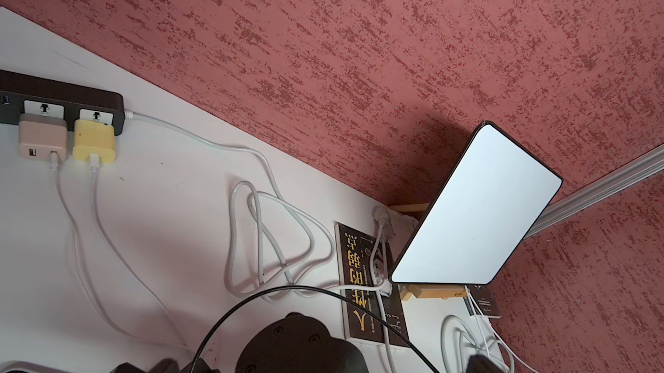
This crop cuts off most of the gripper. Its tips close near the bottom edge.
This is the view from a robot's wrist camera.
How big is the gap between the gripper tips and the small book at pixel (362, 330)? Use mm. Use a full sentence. The Euclidean distance from the gripper fingertips to the small book at pixel (362, 330) is 427 mm.
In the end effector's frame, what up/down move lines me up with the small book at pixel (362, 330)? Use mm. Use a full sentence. The up/down offset of the small book at pixel (362, 330) from the tool axis, in the gripper's frame, is 310 mm down.
